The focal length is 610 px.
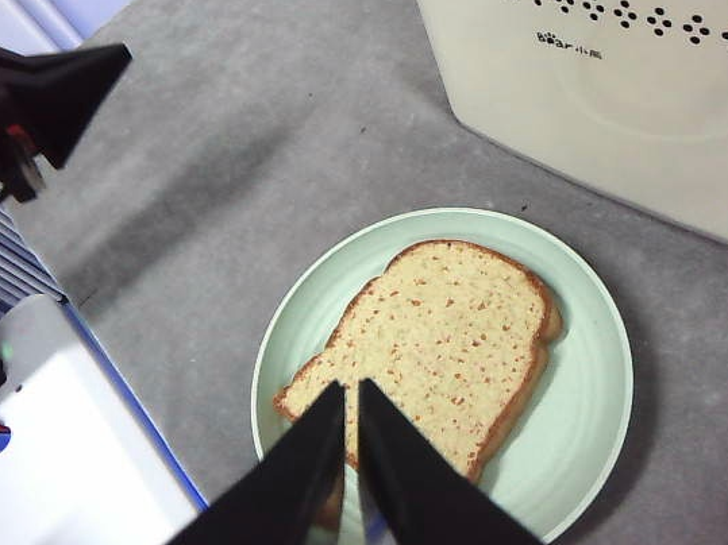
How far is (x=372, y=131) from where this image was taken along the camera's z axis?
454 mm

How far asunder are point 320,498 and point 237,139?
1.481 ft

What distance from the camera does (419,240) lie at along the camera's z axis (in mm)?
369

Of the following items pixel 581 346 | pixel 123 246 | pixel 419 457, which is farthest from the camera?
pixel 123 246

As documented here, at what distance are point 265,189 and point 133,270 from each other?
0.120 metres

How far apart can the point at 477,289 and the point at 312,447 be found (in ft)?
0.820

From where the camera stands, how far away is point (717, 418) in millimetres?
285

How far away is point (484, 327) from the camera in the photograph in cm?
32.0

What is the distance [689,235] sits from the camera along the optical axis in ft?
1.089

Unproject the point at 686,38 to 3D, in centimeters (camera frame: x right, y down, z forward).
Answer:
(11.6, -8.5, 22.1)

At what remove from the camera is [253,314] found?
0.407 metres

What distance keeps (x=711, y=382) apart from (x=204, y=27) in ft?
1.778

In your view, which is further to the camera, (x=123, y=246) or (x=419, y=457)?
(x=123, y=246)

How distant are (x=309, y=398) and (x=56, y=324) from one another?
0.902ft

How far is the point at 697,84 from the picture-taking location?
23.5 centimetres

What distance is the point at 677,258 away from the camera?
1.076 feet

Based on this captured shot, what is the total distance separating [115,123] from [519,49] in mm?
425

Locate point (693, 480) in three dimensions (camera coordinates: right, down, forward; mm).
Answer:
(145, 92, 276)

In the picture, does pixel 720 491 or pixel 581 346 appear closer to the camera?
pixel 720 491

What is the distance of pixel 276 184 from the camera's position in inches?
18.17

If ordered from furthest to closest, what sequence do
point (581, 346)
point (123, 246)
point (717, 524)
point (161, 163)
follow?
point (161, 163) > point (123, 246) > point (581, 346) > point (717, 524)

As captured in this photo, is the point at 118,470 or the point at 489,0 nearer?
the point at 489,0

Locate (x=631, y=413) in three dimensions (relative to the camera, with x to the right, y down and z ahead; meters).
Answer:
(0.128, 0.067, 0.299)
